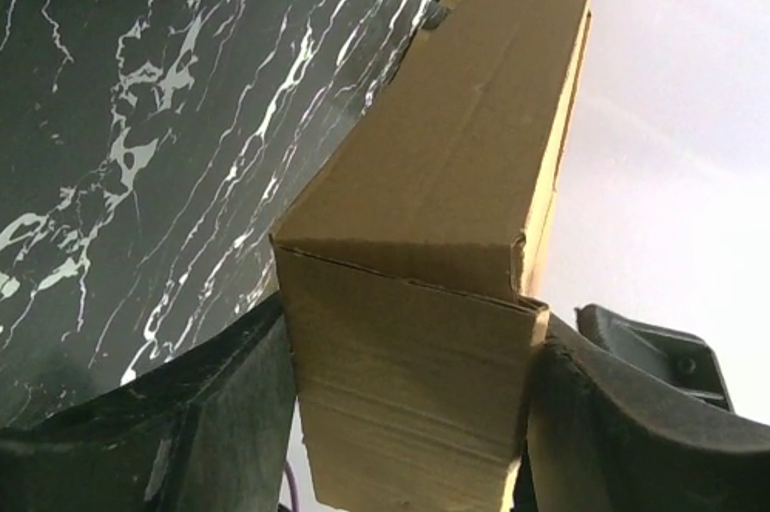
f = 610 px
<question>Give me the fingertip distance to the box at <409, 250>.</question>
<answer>That's about 44 millimeters.</answer>
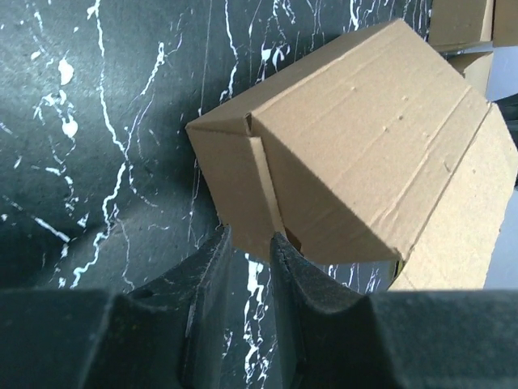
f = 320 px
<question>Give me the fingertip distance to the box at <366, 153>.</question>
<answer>That's about 71 millimeters.</answer>
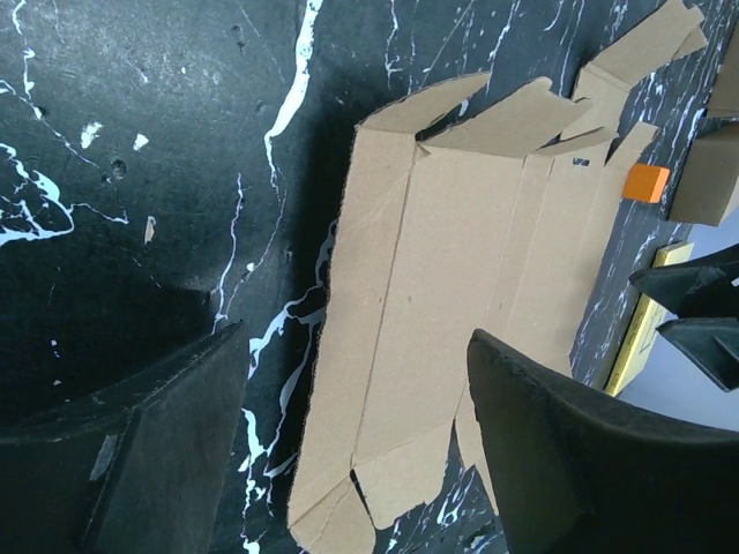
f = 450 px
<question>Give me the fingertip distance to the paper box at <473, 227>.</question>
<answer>That's about 122 millimeters.</answer>
